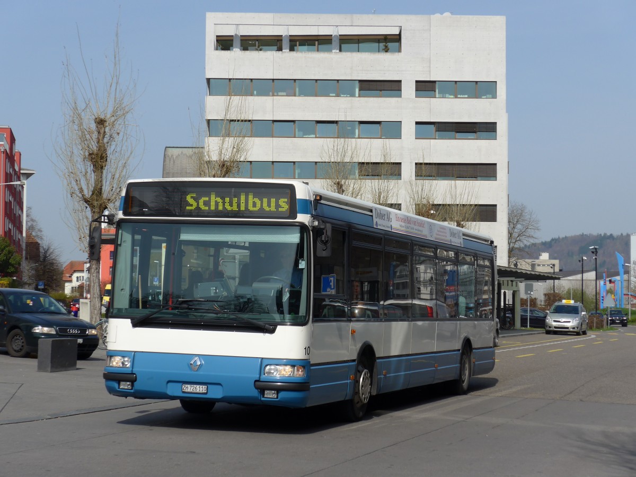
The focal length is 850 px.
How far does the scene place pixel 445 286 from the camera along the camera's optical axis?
48.0ft

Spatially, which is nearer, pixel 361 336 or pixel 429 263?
pixel 361 336

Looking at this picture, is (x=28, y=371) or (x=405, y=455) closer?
(x=405, y=455)

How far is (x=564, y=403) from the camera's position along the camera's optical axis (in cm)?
1382

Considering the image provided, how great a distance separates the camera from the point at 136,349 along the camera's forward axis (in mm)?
9547

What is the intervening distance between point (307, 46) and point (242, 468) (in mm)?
54631

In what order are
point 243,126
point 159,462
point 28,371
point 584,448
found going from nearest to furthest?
1. point 159,462
2. point 584,448
3. point 28,371
4. point 243,126

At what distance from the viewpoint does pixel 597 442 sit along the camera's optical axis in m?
9.72

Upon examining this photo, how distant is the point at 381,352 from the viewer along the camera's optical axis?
11656mm

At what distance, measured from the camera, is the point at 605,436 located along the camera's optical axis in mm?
10195

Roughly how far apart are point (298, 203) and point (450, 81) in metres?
51.7

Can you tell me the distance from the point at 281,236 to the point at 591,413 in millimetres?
6043

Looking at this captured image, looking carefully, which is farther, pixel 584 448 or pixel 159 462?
pixel 584 448

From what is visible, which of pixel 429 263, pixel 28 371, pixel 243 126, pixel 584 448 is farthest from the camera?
pixel 243 126

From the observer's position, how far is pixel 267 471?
7.28 meters

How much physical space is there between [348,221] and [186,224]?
2196 mm

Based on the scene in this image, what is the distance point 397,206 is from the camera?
57.8 meters

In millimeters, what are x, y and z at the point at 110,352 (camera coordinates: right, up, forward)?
(-2359, -1292, 9688)

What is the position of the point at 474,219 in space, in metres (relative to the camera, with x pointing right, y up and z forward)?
(10.76, 1.33, 58.53)

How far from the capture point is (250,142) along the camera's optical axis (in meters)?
57.1

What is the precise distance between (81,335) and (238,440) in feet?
38.2

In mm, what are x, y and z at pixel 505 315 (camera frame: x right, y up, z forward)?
(11996, -4937, 54562)

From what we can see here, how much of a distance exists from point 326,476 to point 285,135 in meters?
51.9
